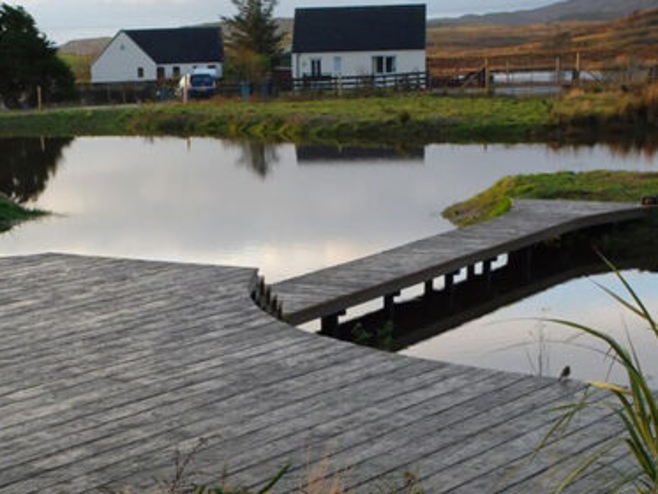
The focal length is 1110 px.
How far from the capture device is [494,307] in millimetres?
11202

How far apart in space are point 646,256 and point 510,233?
7.81ft

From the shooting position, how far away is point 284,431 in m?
4.83

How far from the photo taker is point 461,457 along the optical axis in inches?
177

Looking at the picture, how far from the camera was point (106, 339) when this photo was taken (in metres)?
6.47

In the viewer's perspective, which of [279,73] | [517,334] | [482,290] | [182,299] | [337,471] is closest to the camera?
[337,471]

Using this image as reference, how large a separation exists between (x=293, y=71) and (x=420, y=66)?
6.47 meters

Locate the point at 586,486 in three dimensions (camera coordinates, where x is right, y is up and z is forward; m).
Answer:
(0.97, -0.90, 4.10)

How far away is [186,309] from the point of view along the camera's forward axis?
7.27m

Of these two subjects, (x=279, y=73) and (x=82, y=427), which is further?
(x=279, y=73)

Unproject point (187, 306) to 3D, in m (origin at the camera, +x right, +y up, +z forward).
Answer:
(-0.94, -0.39, 7.38)

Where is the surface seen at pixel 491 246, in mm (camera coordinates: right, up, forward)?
(1658, 9, 11247)

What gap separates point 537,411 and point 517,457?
0.66 m

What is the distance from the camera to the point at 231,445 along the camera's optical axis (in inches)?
183

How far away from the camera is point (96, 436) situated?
478 centimetres

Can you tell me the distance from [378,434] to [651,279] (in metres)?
8.30

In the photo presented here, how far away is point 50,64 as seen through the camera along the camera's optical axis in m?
45.0

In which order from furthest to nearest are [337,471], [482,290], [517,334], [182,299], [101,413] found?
[482,290] > [517,334] > [182,299] > [101,413] > [337,471]

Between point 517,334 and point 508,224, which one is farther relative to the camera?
point 508,224

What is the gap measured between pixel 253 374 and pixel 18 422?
126cm

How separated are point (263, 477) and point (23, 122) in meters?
35.1

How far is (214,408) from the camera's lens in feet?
17.0

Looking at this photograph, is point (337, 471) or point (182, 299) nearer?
point (337, 471)
